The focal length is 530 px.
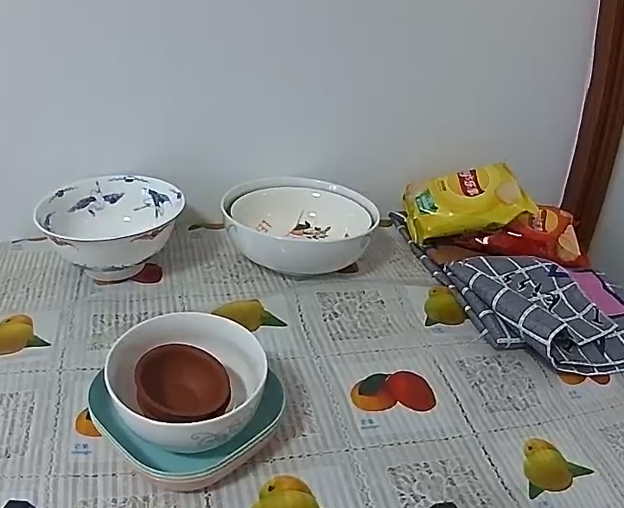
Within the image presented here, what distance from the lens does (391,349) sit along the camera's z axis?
54.1 centimetres

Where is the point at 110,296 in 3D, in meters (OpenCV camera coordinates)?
(-0.227, 0.044, 0.569)

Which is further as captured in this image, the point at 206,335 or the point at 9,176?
the point at 9,176

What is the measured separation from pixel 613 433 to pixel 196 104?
62.3cm

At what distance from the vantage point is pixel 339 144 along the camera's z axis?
753 mm

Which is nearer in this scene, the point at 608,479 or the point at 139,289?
the point at 608,479

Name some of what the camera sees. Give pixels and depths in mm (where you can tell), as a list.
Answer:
- wide white bowl (299,225)
- white ceramic bowl (186,434): 334 mm
- blue-patterned white bowl (108,221): 658 mm
- fruit-print plastic cloth (413,422): 454 mm

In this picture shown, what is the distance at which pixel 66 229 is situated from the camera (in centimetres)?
61.6

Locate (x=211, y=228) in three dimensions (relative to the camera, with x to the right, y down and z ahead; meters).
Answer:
(-0.139, -0.036, 0.734)

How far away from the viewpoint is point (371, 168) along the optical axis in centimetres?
78.5

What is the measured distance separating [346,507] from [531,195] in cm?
70.6

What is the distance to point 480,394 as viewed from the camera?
0.50 metres

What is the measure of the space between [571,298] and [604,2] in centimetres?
52.4

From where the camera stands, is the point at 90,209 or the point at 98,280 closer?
the point at 98,280

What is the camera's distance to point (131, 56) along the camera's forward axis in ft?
2.01

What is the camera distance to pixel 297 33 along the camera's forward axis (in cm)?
66.1

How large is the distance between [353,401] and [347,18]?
49.5 cm

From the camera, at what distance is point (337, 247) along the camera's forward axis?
1.963 ft
